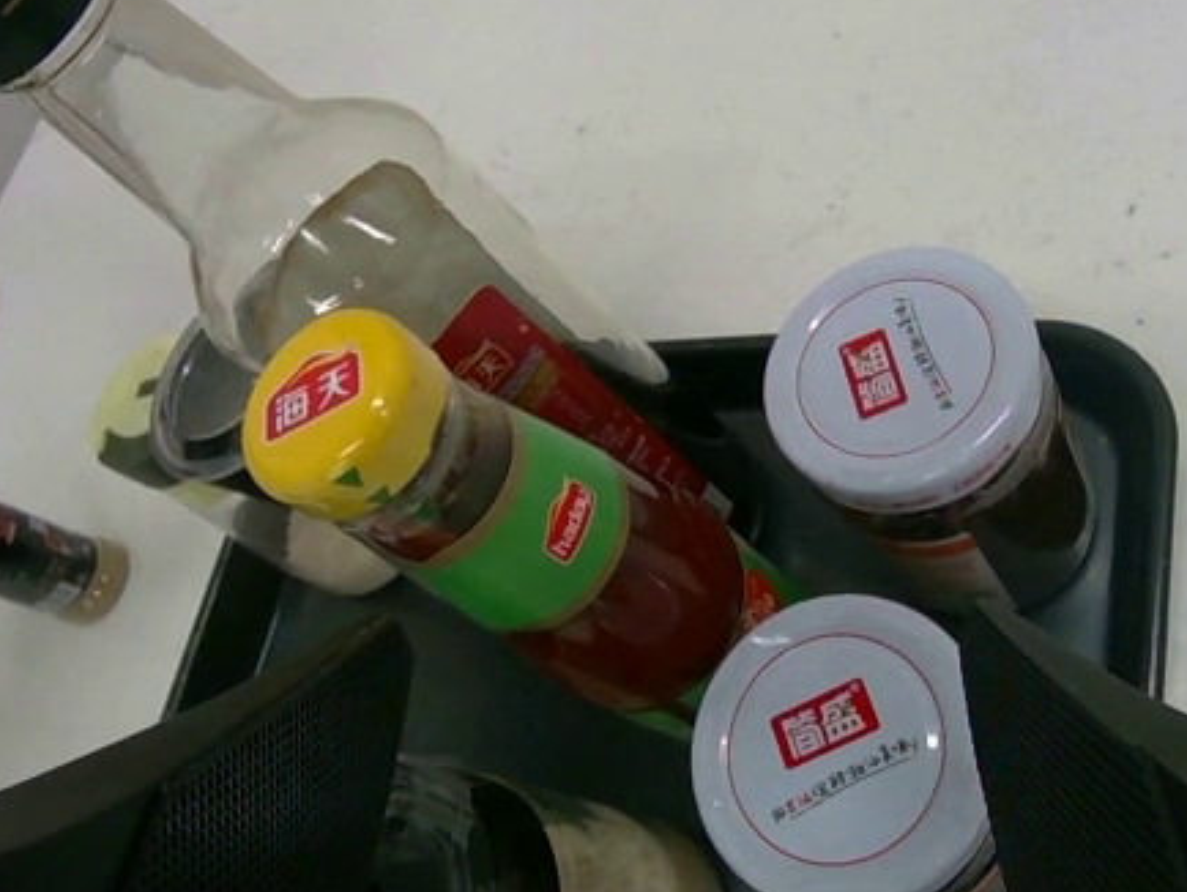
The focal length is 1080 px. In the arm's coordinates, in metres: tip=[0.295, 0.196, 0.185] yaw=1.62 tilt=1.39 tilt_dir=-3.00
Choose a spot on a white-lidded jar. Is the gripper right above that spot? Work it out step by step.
White-lidded jar: pixel (832, 762)
Going straight down, the gripper lands at: (857, 748)
Error right in the image ≈ -0.005 m
Error up in the image ≈ -0.002 m
Image right, in the arm's axes = (cos(yaw), sin(yaw)) = (cos(1.62), sin(1.62)) = (-0.049, 0.999)
Image up, in the arm's axes = (-sin(yaw), cos(yaw)) = (-0.999, -0.049)
Move = error right × image right + error up × image up = -0.005 × (-0.049, 0.999) + (-0.002) × (-0.999, -0.049) = (0.002, -0.005) m
Target = tip + move = (0.295, 0.196) + (0.002, -0.005) = (0.297, 0.191) m
Distance to move = √(0.002² + (-0.005)²) = 0.005 m
Lined up (within 0.02 m)? 0.005 < 0.02, so yes
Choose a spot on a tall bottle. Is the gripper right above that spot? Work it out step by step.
Tall bottle: pixel (315, 206)
Going straight down, the gripper lands at: (857, 748)
Error right in the image ≈ -0.068 m
Error up in the image ≈ 0.088 m
Image right, in the arm's axes = (cos(yaw), sin(yaw)) = (cos(1.62), sin(1.62)) = (-0.049, 0.999)
Image up, in the arm's axes = (-sin(yaw), cos(yaw)) = (-0.999, -0.049)
Move = error right × image right + error up × image up = -0.068 × (-0.049, 0.999) + 0.088 × (-0.999, -0.049) = (-0.085, -0.072) m
Target = tip + move = (0.295, 0.196) + (-0.085, -0.072) = (0.210, 0.124) m
Distance to move = √((-0.085)² + (-0.072)²) = 0.111 m
Lined up (within 0.02 m)? 0.111 ≥ 0.02, so no
